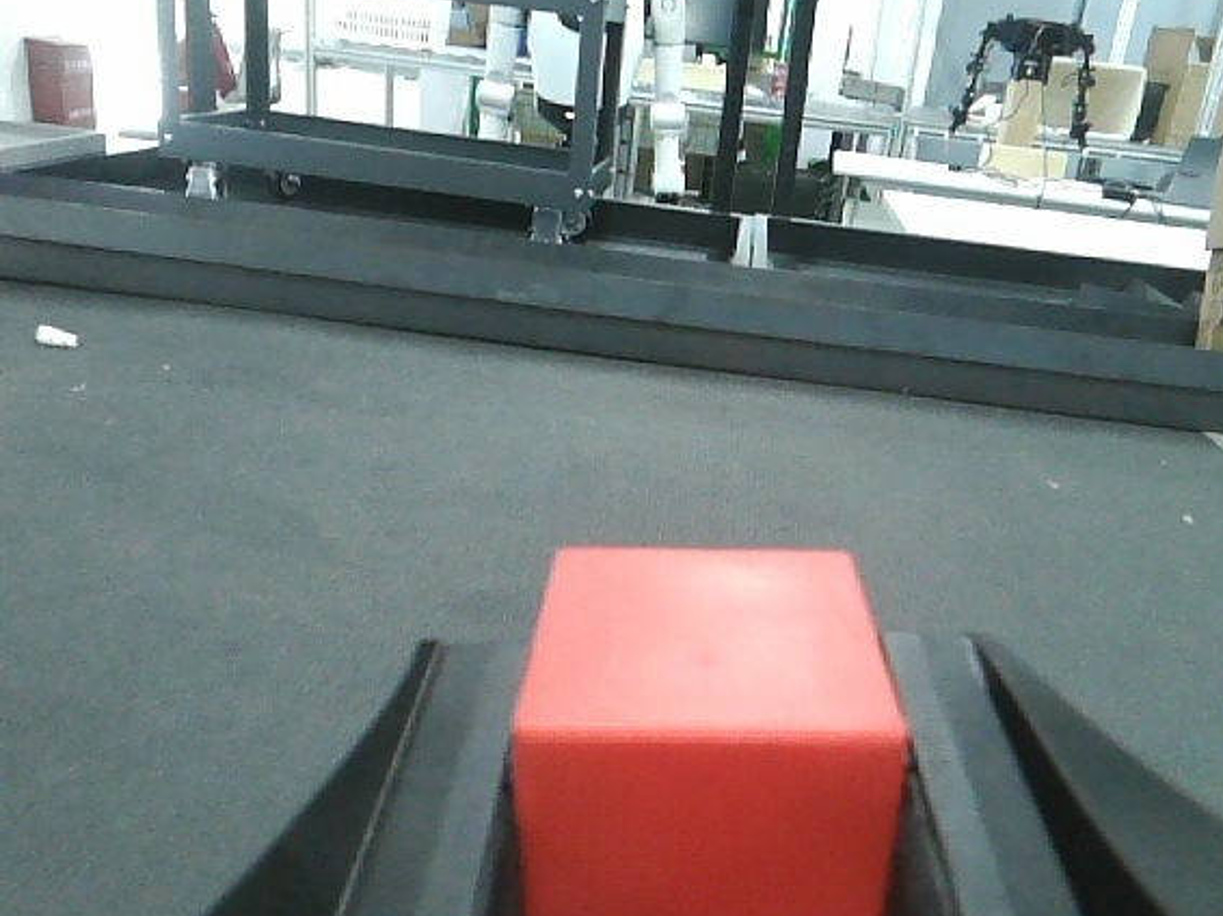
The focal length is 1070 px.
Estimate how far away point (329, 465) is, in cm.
71.3
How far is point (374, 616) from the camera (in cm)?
55.6
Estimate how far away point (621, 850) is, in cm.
9.1
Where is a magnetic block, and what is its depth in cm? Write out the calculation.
Pixel: (714, 733)
Endpoints: (515, 760), (904, 760)
Span in pixels = 904 − 515 = 389 px
Real span ≈ 3.2 cm
Depth = focal length × real span / span in pixels = 1070 × 3.2 / 389 = 8.8 cm
